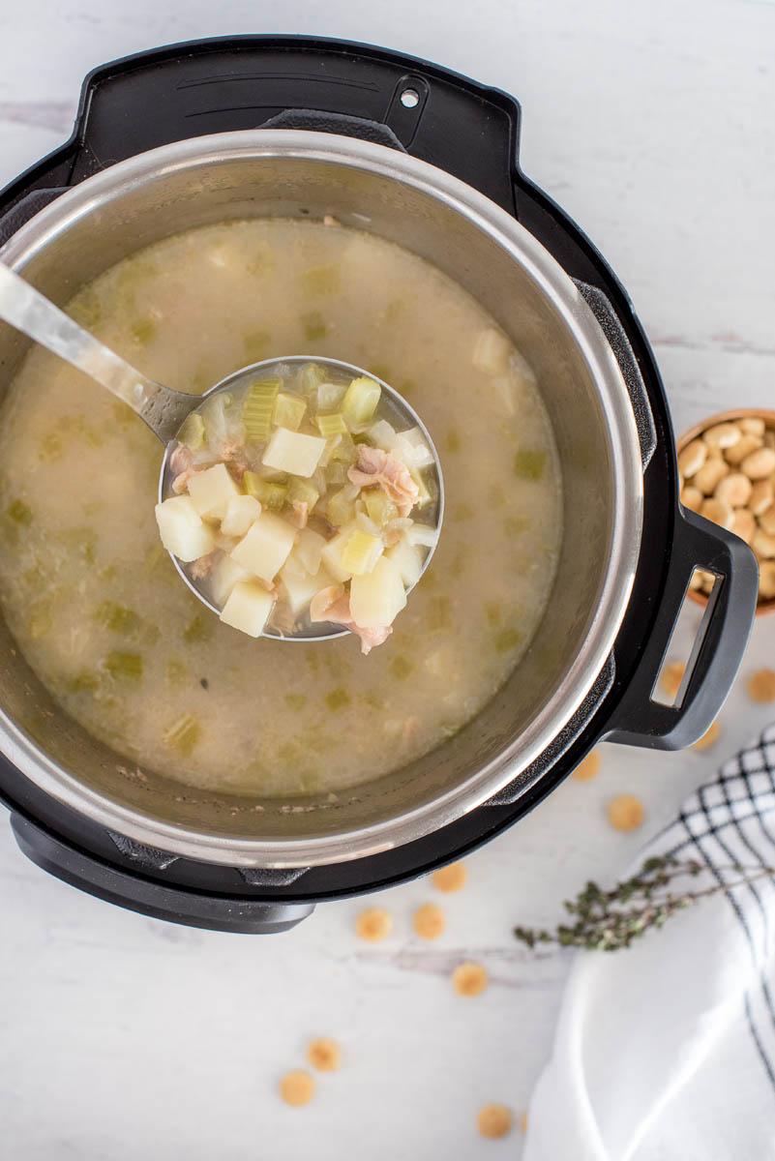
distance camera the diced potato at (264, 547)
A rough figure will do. The diced potato at (264, 547) sits about 0.45 metres away.
